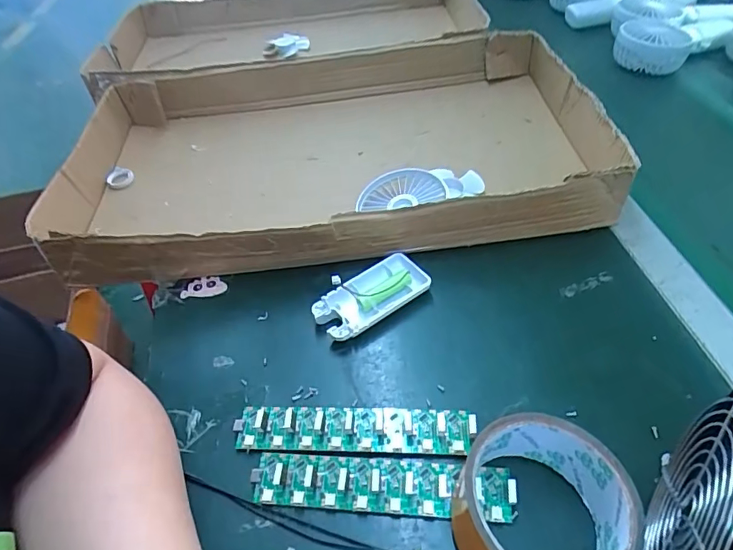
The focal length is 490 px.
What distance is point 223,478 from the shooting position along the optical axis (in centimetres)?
31.8

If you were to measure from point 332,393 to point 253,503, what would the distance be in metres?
0.09

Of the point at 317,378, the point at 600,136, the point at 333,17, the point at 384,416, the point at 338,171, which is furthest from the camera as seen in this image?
the point at 333,17

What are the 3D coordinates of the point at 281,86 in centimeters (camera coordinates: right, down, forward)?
(-10.1, -22.2, 58.0)

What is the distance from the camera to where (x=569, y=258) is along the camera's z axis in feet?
1.39

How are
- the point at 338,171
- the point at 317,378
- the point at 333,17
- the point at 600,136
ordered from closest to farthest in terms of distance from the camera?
1. the point at 317,378
2. the point at 600,136
3. the point at 338,171
4. the point at 333,17

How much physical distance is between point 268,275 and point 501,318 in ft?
0.67

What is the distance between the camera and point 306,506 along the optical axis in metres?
0.30

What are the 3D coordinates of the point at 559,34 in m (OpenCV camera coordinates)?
(0.298, -0.372, 0.760)

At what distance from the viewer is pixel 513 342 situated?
37.5 centimetres

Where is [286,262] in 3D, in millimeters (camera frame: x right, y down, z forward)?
(-70, -11, 431)

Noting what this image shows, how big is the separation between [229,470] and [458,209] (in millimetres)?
260

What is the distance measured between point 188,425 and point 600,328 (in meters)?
0.31

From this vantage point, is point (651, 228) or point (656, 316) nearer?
point (656, 316)

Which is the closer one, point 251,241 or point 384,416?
point 384,416

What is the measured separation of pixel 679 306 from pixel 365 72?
1.410 ft

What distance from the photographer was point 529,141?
0.55 meters

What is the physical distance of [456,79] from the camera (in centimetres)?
61.4

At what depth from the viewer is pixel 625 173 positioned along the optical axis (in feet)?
1.33

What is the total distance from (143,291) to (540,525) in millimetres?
358

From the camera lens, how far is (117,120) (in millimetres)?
577

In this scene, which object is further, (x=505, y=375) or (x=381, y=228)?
(x=381, y=228)

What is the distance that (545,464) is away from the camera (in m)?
0.31
